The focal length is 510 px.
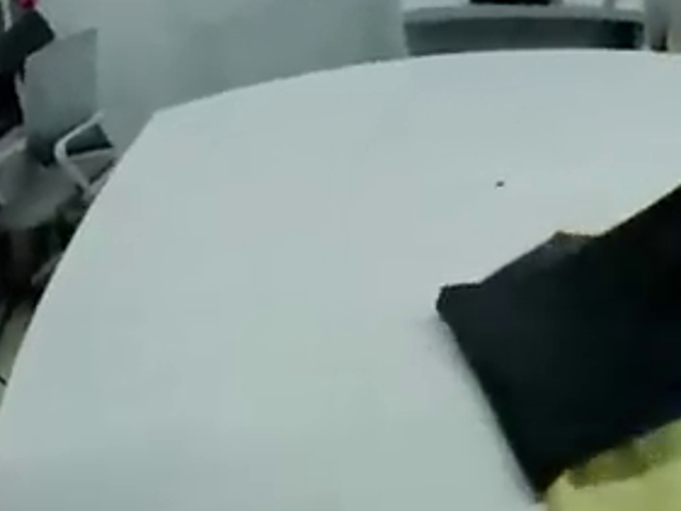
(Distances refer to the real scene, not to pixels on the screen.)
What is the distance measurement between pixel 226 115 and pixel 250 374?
605mm

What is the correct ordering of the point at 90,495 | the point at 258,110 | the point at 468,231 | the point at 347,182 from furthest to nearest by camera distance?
the point at 258,110 > the point at 347,182 > the point at 468,231 > the point at 90,495

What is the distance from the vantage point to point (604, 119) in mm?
601

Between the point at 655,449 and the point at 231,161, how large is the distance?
1.865 ft

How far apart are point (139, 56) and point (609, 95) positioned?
2210 millimetres

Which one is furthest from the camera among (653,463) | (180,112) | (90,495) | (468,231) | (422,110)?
(180,112)

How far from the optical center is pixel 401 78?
2.763ft

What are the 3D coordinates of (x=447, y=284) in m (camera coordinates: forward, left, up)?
(0.362, -0.076, -0.021)

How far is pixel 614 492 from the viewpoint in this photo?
0.660ft

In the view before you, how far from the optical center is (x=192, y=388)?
0.326m

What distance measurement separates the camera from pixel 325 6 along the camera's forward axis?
3.298ft

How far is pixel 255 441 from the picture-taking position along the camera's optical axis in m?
0.280

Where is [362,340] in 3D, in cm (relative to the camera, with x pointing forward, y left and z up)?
(33.0, -1.4, -5.4)

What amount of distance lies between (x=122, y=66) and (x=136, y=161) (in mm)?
1871

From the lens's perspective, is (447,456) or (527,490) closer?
(527,490)

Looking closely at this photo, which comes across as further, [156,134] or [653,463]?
[156,134]

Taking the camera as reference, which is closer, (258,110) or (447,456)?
(447,456)

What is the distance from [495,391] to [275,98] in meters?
0.711

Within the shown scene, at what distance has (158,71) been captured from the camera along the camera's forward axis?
2.299 m

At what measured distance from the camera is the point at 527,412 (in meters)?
0.246

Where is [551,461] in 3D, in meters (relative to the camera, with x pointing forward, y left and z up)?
(0.221, -0.100, -0.101)

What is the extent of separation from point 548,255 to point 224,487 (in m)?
0.275

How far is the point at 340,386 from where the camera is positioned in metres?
0.301
